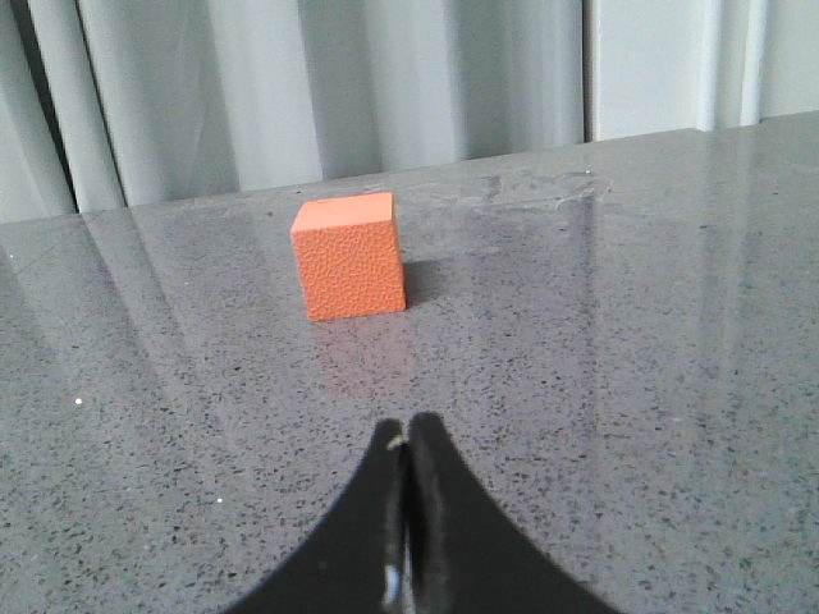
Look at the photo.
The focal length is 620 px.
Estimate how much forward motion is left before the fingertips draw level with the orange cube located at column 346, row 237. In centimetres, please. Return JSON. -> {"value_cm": 24.3}
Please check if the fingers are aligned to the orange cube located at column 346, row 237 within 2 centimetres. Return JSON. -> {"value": false}
